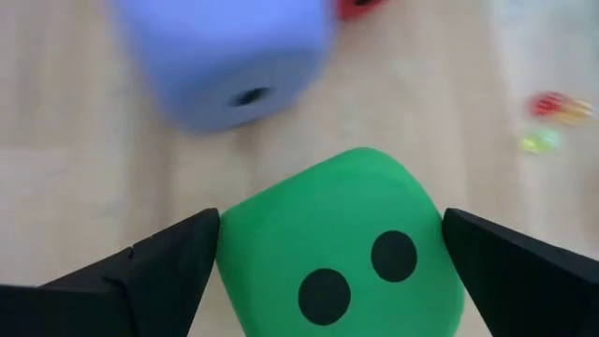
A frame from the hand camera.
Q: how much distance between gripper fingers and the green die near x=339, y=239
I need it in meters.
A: 0.012
